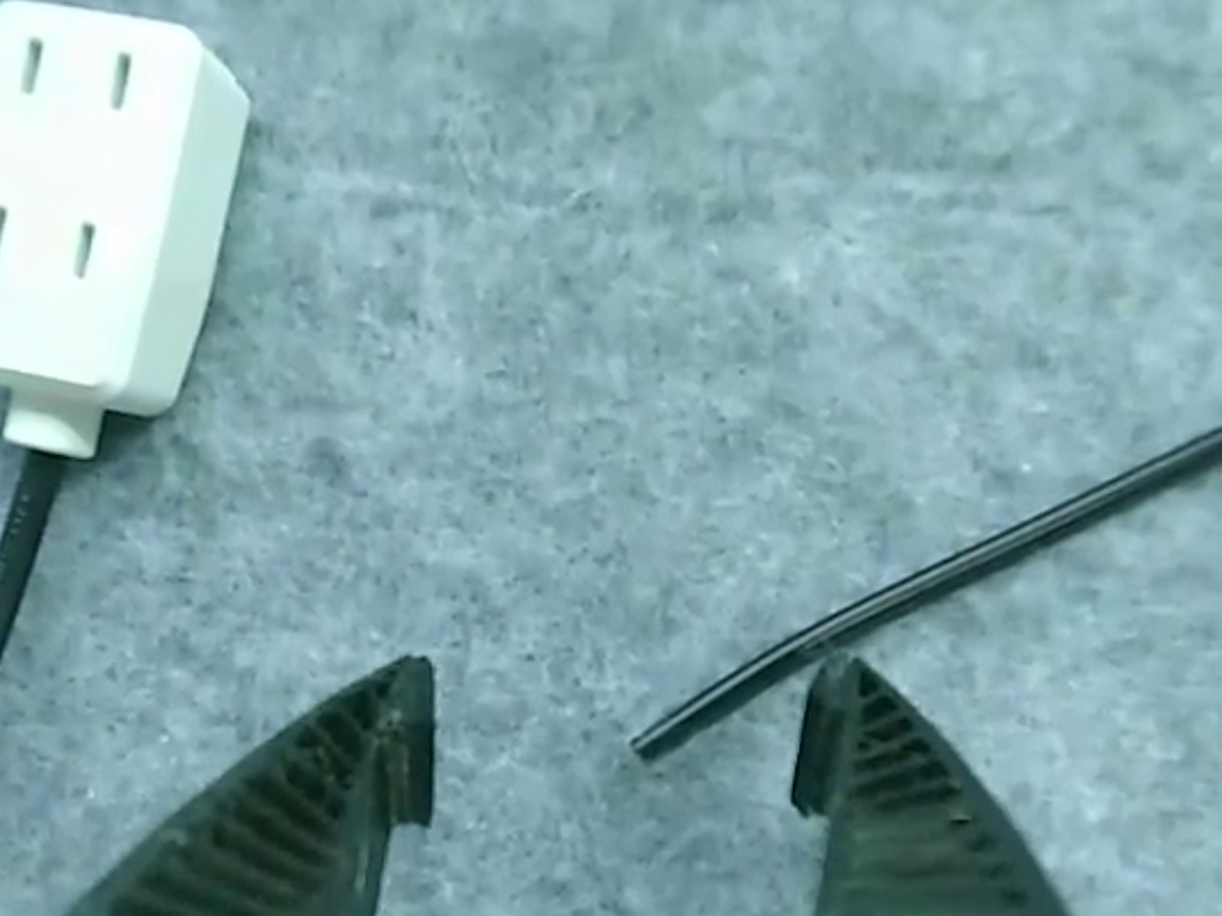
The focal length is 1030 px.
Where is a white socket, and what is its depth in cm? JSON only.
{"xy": [87, 195], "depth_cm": 13.2}
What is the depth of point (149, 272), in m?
0.13
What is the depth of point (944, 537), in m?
0.13
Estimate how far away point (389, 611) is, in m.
0.14
